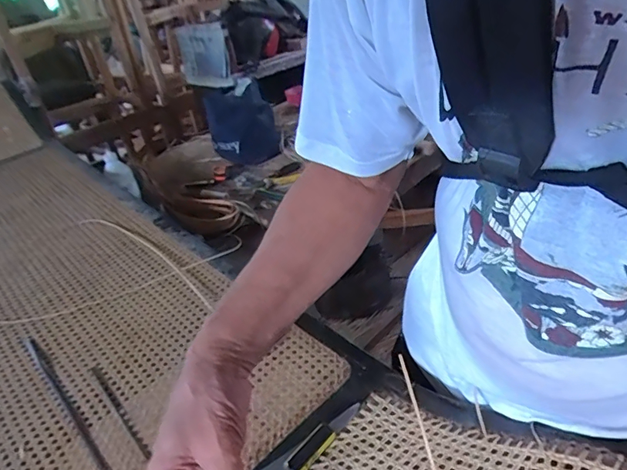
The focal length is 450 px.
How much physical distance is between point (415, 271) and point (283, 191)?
644 millimetres

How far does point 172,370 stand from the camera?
634 millimetres

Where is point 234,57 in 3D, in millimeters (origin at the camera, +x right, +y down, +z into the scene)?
(-310, -693, 1754)

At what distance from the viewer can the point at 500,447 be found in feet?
1.433

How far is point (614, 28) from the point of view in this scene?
172 mm

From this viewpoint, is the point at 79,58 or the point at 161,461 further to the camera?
the point at 79,58

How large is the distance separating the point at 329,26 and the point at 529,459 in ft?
1.312

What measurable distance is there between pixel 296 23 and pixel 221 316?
6.359 ft

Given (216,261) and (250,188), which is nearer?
(216,261)

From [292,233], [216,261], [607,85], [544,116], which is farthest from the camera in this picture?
[216,261]

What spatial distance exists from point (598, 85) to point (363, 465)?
434mm

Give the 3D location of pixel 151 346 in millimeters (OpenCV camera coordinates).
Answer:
(-242, 166, 671)

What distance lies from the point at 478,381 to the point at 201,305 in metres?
0.441

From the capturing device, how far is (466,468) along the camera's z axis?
16.99 inches

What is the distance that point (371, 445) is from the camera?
1.661ft

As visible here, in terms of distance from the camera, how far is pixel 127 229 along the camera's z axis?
0.917 m

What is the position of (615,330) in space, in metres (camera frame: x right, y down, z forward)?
(0.180, 0.057, 0.268)

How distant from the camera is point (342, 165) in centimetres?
39.3

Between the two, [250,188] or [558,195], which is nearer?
[558,195]

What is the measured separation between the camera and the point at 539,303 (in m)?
0.285

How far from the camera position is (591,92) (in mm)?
193

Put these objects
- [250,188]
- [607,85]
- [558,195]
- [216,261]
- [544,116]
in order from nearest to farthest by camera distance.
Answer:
[607,85] → [544,116] → [558,195] → [216,261] → [250,188]

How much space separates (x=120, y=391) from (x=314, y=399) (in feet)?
0.875
